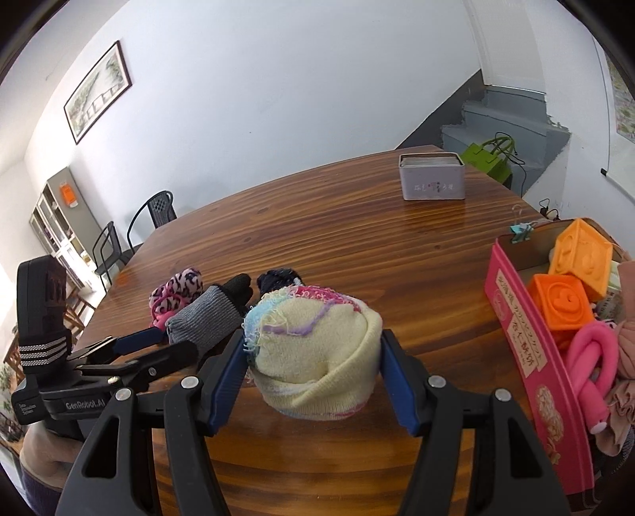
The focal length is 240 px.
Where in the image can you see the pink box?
(528, 349)

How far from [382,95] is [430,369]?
178.5 cm

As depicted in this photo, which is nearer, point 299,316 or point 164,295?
point 299,316

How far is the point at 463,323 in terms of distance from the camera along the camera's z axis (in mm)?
183

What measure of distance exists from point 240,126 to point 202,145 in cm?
37.0

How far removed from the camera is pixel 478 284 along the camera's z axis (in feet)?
0.676

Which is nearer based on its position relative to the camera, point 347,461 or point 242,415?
point 347,461

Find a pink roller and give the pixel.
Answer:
(591, 357)

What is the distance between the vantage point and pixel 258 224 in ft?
1.509

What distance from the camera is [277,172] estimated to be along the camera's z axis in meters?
1.791

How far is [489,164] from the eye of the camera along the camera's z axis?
2.544ft

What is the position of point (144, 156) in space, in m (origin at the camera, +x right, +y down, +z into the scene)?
(-1.558, -1.057, 1.676)

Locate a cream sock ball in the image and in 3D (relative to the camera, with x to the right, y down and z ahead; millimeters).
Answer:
(316,353), at (1, 33, 93)

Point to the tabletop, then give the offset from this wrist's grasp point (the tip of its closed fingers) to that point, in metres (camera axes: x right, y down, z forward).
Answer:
(357,238), offset (0.060, -0.080, 0.196)

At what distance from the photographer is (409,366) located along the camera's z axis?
80mm

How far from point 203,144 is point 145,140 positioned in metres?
0.649

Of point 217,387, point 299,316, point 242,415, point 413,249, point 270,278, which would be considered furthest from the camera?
point 413,249

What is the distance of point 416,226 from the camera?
30.9 cm

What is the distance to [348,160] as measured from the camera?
61.7 centimetres

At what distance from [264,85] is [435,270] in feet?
5.791

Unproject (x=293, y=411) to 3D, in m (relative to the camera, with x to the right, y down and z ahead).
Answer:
(-0.008, 0.060, 0.092)
